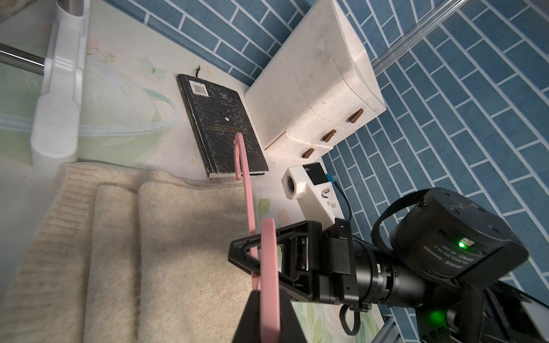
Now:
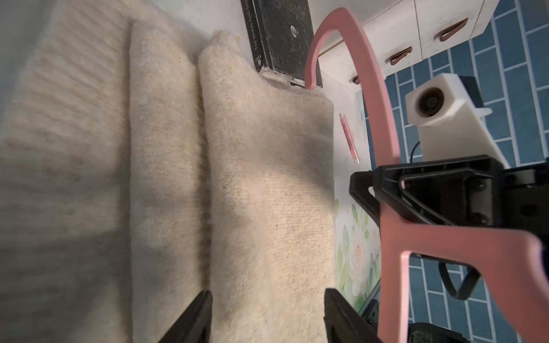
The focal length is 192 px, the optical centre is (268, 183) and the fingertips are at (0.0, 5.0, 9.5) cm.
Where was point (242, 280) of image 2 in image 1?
[156, 338]
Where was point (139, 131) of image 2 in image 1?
[95, 247]
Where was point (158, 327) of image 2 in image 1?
out of view
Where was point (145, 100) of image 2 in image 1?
[100, 228]
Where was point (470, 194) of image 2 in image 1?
[301, 248]
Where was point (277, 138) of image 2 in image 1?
[200, 224]
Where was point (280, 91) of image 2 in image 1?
[204, 191]
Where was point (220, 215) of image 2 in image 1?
[143, 291]
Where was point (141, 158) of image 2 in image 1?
[95, 263]
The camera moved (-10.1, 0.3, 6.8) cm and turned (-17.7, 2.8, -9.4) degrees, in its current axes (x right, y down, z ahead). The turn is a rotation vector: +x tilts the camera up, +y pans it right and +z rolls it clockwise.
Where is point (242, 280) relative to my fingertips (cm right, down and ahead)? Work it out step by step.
In image 1: (156, 338)
Lens distortion: small
Corrected for the turn = (156, 338) rotated by (17.7, -2.8, 9.4) degrees = (146, 244)
Parallax in x = 146 - 242 = -96 px
Pixels from centre = 146 - 268 = -122 px
Depth = (focal length * move right - pixels from centre * move ahead) / parallax = (192 * (-10.1) - (-122) * 6.8) / (-96) = (-1939.2 - (-829.6)) / (-96) = -1109.6 / (-96) = 11.6 cm
Right of the camera ≈ -1.6 cm
Down from the camera ≈ 5.4 cm
From the fingertips = (right, down, depth) - fingertips = (-1.6, 5.4, 11.6) - (0.0, 5.0, 9.5) = (-1.6, 0.4, 2.1) cm
Between the fingers? no
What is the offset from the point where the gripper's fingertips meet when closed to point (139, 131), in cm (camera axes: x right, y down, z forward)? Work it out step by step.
In image 1: (95, 247)
Lens distortion: small
Corrected for the turn = (95, 247) rotated by (17.7, -2.8, 9.4) degrees = (80, 157)
Parallax in x = 80 - 139 = -59 px
Pixels from centre = 80 - 268 = -188 px
Depth = (focal length * move right - pixels from centre * move ahead) / parallax = (192 * (-10.1) - (-188) * 6.8) / (-59) = (-1939.2 - (-1278.4)) / (-59) = -660.8 / (-59) = 11.2 cm
Right of the camera = (x - centre x) * depth / focal length = (139 - 268) * 11.2 / 192 = -7.5 cm
Down from the camera = (y - centre y) * depth / focal length = (131 - 183) * 11.2 / 192 = -3.0 cm
From the fingertips = (right, down, depth) - fingertips = (-7.5, -3.0, 11.2) - (0.0, 5.0, 9.5) = (-7.5, -8.0, 1.7) cm
Between the fingers? no
